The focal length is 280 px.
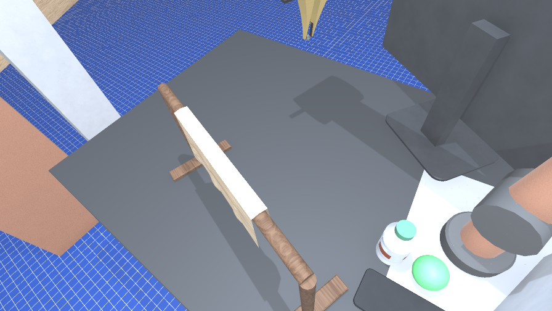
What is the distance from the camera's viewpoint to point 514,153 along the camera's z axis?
1.627 feet

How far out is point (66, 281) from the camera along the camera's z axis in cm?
137.1

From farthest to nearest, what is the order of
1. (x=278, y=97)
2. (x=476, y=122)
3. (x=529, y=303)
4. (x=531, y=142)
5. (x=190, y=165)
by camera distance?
1. (x=278, y=97)
2. (x=190, y=165)
3. (x=476, y=122)
4. (x=531, y=142)
5. (x=529, y=303)

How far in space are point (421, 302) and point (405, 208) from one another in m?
0.176

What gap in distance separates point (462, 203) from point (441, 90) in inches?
9.34

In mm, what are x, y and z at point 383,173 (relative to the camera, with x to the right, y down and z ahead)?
(244, 40, 634)

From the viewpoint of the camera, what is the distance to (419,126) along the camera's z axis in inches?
27.22

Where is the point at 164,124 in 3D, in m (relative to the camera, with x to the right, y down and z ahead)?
(-0.319, -0.087, 0.796)

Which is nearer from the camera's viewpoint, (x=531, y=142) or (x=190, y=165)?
(x=531, y=142)

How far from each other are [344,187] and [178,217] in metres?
0.373

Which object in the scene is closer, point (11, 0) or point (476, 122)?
point (476, 122)

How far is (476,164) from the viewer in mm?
613

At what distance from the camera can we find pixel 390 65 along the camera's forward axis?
2110 mm

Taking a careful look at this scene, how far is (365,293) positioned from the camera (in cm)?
48.5

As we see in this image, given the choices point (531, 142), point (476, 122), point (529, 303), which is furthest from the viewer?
point (476, 122)

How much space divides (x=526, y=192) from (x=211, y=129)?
65.6 centimetres

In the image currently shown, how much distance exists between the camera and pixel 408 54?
2.225ft

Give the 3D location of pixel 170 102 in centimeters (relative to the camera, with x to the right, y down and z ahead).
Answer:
(-18.0, -9.0, 47.8)

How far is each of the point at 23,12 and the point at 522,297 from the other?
1.421 m

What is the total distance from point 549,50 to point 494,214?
9.70 inches

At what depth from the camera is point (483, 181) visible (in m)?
0.598

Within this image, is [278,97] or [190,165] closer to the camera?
[190,165]

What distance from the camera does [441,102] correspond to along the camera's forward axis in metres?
0.588
